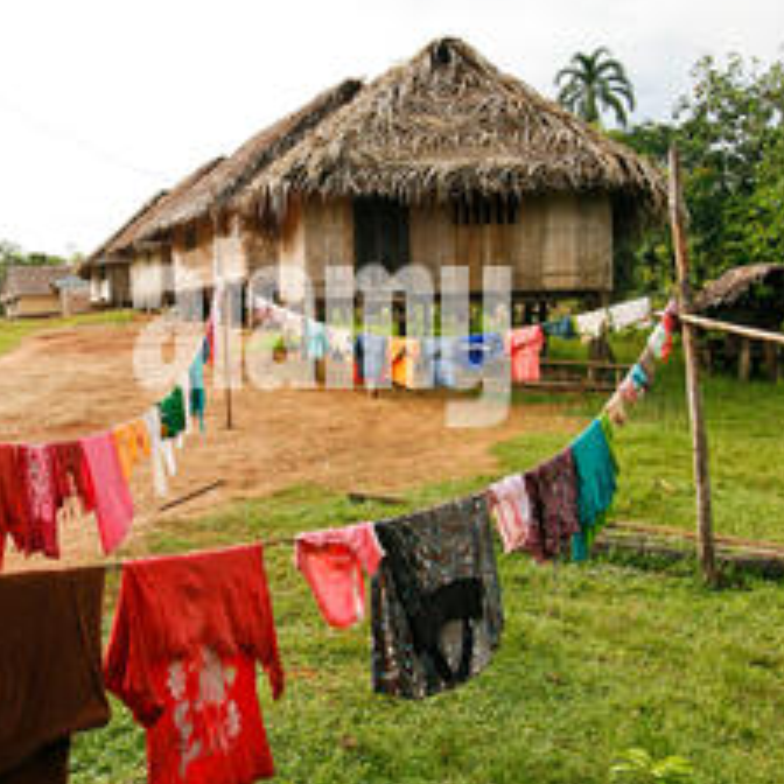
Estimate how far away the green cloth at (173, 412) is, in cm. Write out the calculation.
Opposite edges: (172, 387), (177, 437)
Real span ≈ 37.5 cm
Apparent span = √((177 − 172)² + (437 − 387)²) = 50 px
Focal length ≈ 780 px
Distance = focal length × real span / apparent span = 780 × 37.5 / 50 = 585.0 cm
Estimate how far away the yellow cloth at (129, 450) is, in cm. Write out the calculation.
Opposite edges: (117, 426), (131, 480)
Real span ≈ 35.3 cm
Apparent span = √((131 − 117)² + (480 − 426)²) = 56 px
Distance = focal length × real span / apparent span = 780 × 35.3 / 56 = 491.7 cm
